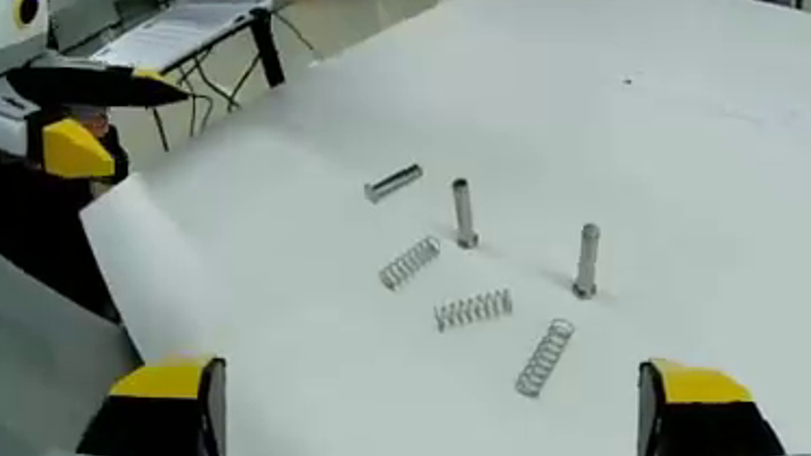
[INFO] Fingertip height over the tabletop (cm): 13.1
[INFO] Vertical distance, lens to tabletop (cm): 25.1
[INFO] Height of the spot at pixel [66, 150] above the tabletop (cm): 18.7
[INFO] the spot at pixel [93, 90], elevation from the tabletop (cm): 18.9
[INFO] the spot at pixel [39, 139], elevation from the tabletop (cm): 19.8
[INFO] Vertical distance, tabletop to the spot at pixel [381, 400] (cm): 0.0
